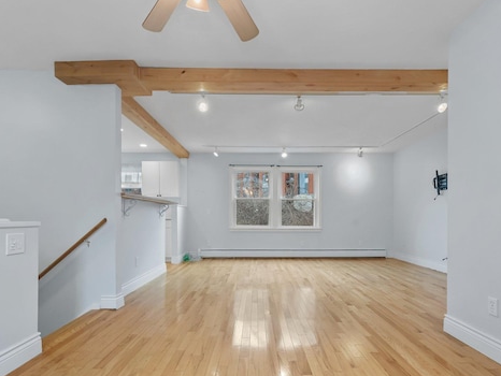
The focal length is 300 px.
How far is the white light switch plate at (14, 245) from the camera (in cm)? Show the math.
Opposite edges: (15, 232), (15, 254)
True size ≈ 13.3 cm
Size in the image = 254 - 232 = 22 px
Depth = focal length * true size / size in the image = 300 * 13.3 / 22 = 181.4 cm
